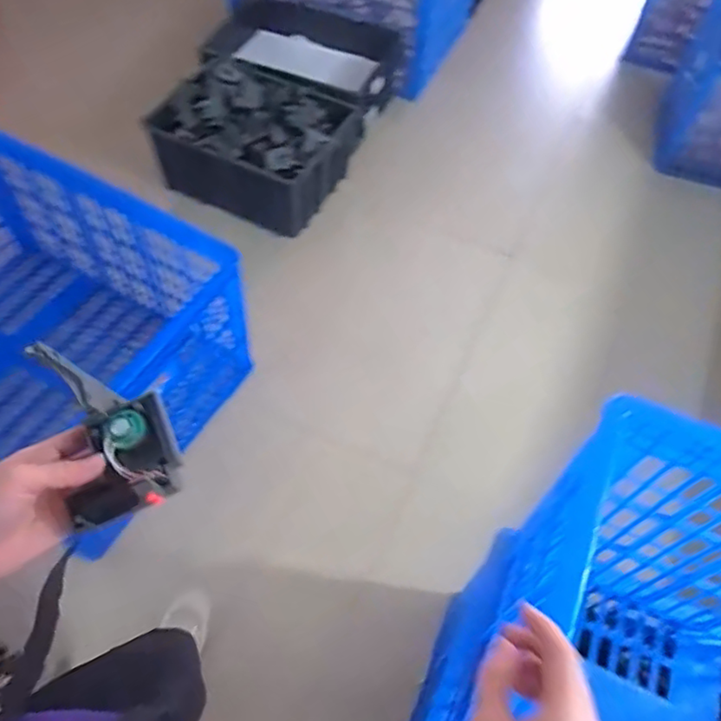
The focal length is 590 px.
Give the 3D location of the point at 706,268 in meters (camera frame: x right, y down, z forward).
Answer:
(1.194, -0.318, 2.033)

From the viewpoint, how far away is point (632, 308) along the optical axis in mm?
2037

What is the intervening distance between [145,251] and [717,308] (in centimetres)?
179.9

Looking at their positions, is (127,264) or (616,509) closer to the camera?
(616,509)

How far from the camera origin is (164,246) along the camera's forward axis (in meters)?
1.40

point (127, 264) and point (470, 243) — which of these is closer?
point (127, 264)

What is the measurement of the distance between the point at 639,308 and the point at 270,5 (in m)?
1.74

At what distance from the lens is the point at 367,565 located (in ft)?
4.35

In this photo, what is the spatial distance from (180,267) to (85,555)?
68.2 cm

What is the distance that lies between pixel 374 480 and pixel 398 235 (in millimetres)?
914

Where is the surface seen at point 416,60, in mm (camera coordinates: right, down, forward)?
(215, -1156, 2269)

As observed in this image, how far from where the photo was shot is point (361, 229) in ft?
6.44

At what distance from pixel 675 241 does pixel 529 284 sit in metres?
0.60

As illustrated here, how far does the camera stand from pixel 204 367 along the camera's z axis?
149.0cm

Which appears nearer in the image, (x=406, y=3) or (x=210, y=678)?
(x=210, y=678)

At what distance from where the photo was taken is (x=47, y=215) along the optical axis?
1.63m

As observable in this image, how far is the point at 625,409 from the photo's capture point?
57.8 cm

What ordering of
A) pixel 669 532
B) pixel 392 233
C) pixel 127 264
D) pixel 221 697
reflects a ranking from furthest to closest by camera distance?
pixel 392 233, pixel 127 264, pixel 221 697, pixel 669 532

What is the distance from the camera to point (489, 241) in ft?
6.81

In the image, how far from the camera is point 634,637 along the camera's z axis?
88.6 cm

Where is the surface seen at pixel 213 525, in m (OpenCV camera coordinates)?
(-0.339, 0.381, 1.361)

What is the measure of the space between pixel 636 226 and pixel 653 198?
0.11 m

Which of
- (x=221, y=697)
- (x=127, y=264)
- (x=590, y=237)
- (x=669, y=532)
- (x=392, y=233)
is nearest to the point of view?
(x=669, y=532)
